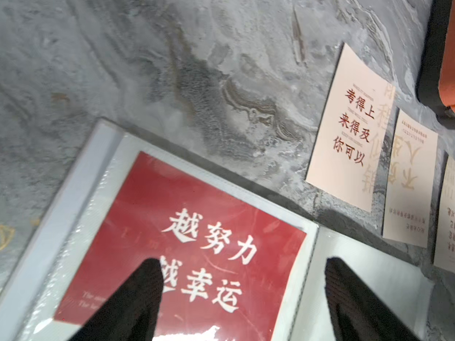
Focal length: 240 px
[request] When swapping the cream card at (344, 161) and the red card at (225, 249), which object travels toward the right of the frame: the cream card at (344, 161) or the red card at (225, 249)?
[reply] the red card
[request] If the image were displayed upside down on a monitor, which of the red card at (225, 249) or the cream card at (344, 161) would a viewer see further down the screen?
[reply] the cream card
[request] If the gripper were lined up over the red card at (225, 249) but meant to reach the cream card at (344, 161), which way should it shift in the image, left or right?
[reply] right
